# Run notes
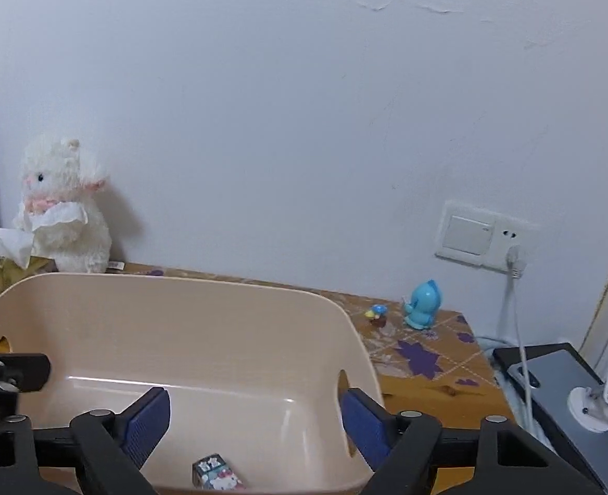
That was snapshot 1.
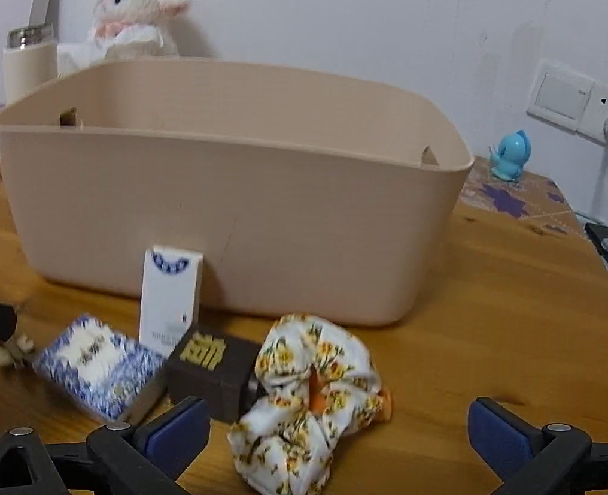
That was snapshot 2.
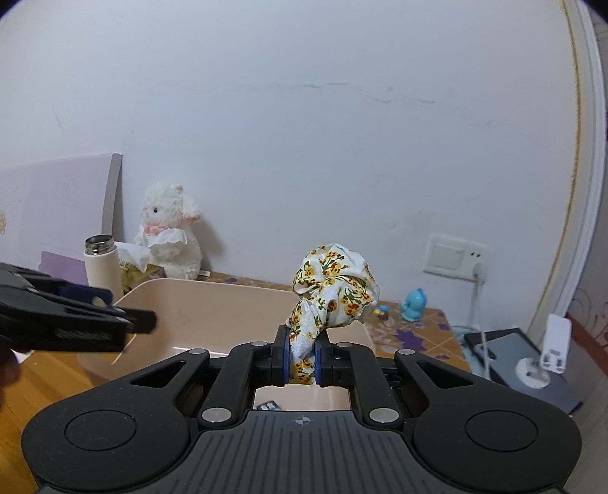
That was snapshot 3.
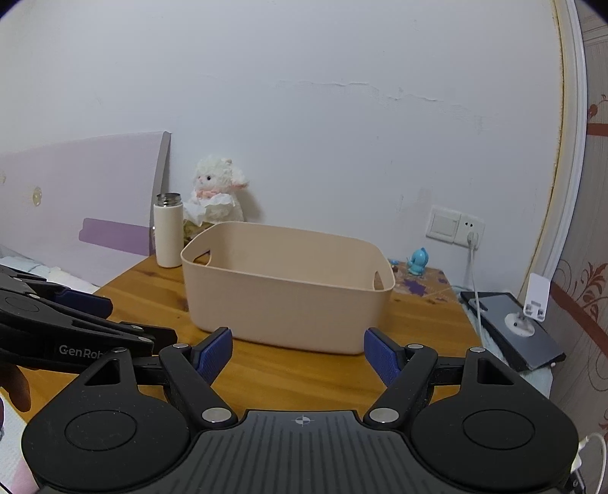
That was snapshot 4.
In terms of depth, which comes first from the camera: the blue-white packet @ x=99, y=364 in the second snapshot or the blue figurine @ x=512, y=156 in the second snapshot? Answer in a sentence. From the camera's viewpoint, the closer of the blue-white packet @ x=99, y=364 in the second snapshot and the blue figurine @ x=512, y=156 in the second snapshot is the blue-white packet.
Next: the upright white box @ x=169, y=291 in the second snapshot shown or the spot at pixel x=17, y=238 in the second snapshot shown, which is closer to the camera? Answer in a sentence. Between the upright white box @ x=169, y=291 in the second snapshot shown and the spot at pixel x=17, y=238 in the second snapshot shown, the one closer to the camera is the upright white box @ x=169, y=291 in the second snapshot shown.
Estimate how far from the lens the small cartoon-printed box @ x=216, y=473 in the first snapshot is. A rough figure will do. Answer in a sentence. From where the picture was taken, the small cartoon-printed box @ x=216, y=473 in the first snapshot is about 25 centimetres away.
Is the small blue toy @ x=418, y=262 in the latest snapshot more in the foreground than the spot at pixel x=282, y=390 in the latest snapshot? nope
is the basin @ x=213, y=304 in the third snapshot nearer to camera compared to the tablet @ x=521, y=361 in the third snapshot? yep
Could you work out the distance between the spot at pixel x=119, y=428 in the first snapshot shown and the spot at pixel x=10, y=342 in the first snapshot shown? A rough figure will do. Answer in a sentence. The 3D distance between the spot at pixel x=119, y=428 in the first snapshot shown and the spot at pixel x=10, y=342 in the first snapshot shown comes to 27 centimetres.
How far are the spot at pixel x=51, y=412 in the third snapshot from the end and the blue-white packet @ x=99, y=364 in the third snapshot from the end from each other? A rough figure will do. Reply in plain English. Straight-line distance, the spot at pixel x=51, y=412 in the third snapshot from the end to the blue-white packet @ x=99, y=364 in the third snapshot from the end: 4 centimetres.
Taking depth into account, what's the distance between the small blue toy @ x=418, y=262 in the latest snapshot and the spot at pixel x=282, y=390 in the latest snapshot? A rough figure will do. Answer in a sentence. The estimated distance from the spot at pixel x=282, y=390 in the latest snapshot to the small blue toy @ x=418, y=262 in the latest snapshot is 51 centimetres.
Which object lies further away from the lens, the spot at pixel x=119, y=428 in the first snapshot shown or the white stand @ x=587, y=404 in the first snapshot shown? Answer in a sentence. Of the spot at pixel x=119, y=428 in the first snapshot shown and the white stand @ x=587, y=404 in the first snapshot shown, the one with the larger depth is the white stand @ x=587, y=404 in the first snapshot shown.
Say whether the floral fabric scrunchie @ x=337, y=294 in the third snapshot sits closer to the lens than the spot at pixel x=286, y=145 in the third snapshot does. yep
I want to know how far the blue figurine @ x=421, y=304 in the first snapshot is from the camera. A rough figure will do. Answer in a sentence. The distance from the camera to the blue figurine @ x=421, y=304 in the first snapshot comes out to 53 centimetres.
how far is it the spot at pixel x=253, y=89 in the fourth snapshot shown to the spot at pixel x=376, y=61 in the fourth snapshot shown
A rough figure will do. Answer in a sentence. Measured point to point, the spot at pixel x=253, y=89 in the fourth snapshot shown and the spot at pixel x=376, y=61 in the fourth snapshot shown are 34 centimetres apart.
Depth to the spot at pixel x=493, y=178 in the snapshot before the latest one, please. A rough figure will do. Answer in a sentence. By my estimate, the spot at pixel x=493, y=178 in the snapshot before the latest one is 50 centimetres from the camera.
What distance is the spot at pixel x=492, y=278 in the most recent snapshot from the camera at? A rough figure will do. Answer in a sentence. The image puts the spot at pixel x=492, y=278 in the most recent snapshot at a depth of 74 centimetres.
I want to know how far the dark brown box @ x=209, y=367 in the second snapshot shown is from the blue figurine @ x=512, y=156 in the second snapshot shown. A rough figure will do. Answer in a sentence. The distance separating the dark brown box @ x=209, y=367 in the second snapshot shown and the blue figurine @ x=512, y=156 in the second snapshot shown is roughly 50 centimetres.
